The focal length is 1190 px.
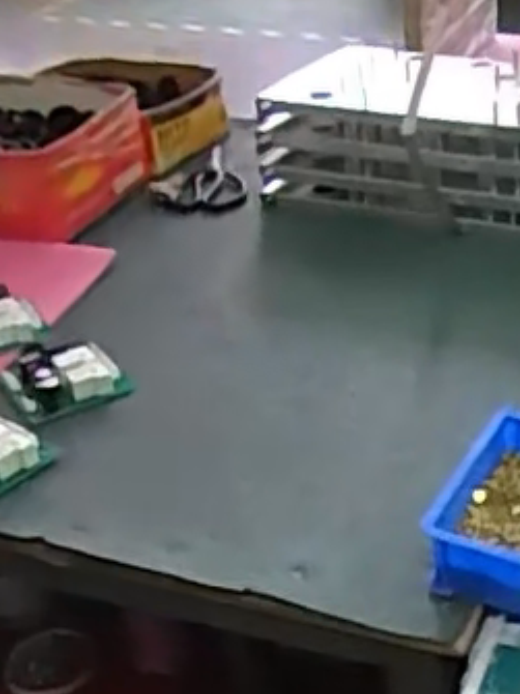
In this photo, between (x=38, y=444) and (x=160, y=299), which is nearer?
(x=38, y=444)

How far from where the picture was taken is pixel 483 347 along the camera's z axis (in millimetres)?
1039

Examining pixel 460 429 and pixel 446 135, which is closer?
pixel 460 429

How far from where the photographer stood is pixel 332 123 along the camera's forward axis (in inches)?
48.75

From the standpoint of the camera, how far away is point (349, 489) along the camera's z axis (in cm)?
87.9

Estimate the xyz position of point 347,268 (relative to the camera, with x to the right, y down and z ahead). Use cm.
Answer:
(8.5, -7.8, 116.9)

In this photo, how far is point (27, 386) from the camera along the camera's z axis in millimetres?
1003

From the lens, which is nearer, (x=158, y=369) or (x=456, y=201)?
(x=158, y=369)

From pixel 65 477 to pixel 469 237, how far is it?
0.507 metres

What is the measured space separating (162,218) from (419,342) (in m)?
0.387

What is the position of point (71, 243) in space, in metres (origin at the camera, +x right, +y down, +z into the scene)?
(-0.188, -0.105, 1.227)

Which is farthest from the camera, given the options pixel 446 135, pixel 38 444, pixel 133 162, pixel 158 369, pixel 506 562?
pixel 133 162

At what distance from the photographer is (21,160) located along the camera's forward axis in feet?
3.950

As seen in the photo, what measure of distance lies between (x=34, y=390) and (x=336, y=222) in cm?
39.5

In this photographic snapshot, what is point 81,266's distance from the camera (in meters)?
1.206

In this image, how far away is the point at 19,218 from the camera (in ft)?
4.108

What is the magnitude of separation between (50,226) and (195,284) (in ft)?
0.651

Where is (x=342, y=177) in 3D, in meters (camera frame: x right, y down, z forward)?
(0.087, -0.180, 1.256)

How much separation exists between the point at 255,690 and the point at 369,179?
574mm

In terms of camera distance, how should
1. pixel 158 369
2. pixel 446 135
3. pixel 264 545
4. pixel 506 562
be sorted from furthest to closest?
1. pixel 446 135
2. pixel 158 369
3. pixel 264 545
4. pixel 506 562

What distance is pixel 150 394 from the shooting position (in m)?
1.036

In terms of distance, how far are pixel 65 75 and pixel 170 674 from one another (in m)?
0.696

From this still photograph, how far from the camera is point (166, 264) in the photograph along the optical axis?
1.196m
